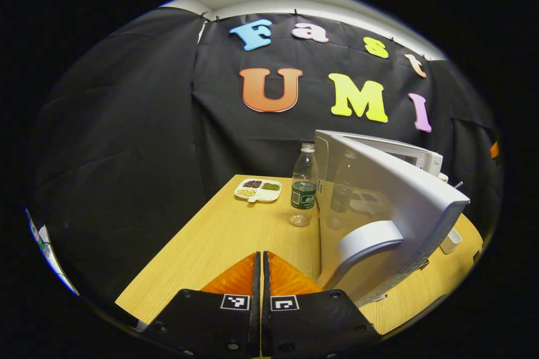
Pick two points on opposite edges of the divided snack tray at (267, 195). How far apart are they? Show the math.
Real size ≈ 15.5 cm
Opposite edges: (237, 187), (280, 192)
Apparent size = sqrt((280 - 237)^2 + (192 - 187)^2) = 43 px
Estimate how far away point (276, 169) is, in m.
0.776
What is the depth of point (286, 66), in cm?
59.4
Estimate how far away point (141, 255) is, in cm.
55.1
